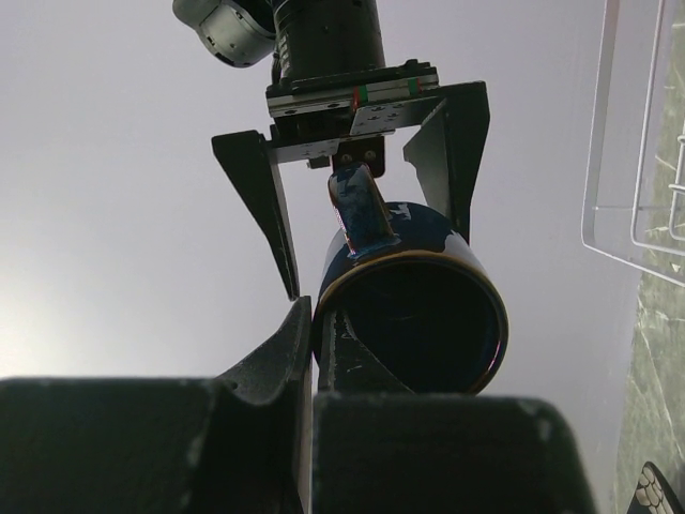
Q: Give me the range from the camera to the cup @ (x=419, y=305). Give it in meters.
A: 0.164
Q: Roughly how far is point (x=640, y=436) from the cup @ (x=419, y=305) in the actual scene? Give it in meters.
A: 0.516
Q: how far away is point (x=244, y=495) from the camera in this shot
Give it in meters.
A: 0.048
